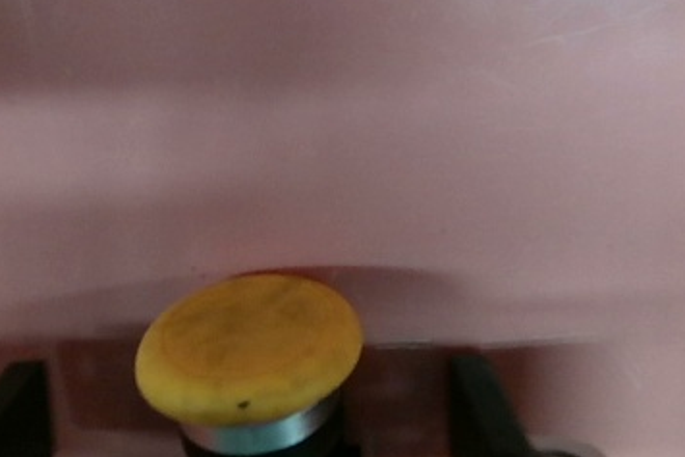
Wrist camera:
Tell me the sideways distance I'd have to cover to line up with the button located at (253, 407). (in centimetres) Something like 0.3 cm to the right.
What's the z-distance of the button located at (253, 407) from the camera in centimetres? 11.6 cm from the camera.
